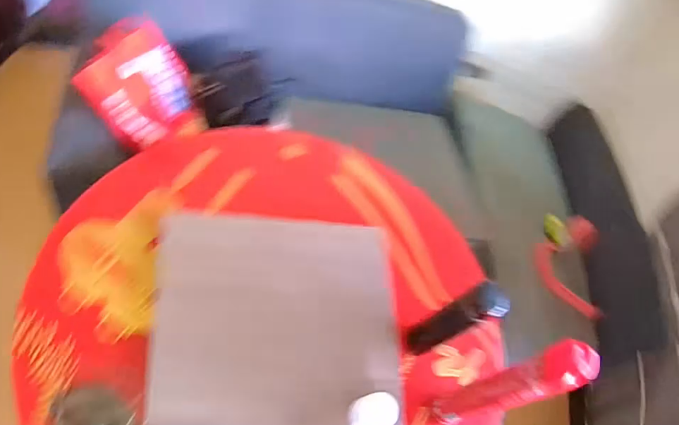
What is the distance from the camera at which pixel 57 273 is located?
62.0cm

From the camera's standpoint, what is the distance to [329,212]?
0.84 metres

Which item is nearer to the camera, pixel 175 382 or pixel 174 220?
pixel 175 382

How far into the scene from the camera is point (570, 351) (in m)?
0.51

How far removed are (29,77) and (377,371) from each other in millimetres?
1692

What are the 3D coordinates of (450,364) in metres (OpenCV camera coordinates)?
(0.231, 0.286, 0.795)

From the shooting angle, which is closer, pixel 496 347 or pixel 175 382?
pixel 175 382

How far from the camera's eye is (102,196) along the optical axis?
2.351 feet

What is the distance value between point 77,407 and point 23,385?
3.83 inches

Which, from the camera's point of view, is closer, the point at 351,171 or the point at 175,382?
the point at 175,382

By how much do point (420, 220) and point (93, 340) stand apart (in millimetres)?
669

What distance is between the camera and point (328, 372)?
2.223 ft

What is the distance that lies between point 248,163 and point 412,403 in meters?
0.56

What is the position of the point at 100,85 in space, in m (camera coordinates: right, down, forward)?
(-0.527, -0.297, 0.845)

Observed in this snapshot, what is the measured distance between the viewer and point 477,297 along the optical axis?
64.4cm

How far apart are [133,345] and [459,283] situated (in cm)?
62.8

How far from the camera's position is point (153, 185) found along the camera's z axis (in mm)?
765

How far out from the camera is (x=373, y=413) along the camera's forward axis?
62.9cm

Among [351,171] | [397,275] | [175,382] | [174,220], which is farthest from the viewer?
[351,171]

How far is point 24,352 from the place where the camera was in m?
0.53

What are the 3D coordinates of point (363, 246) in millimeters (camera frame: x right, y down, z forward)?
(46, 62, 819)

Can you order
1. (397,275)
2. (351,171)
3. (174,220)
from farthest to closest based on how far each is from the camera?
(351,171) → (397,275) → (174,220)

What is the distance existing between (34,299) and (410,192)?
2.576 feet
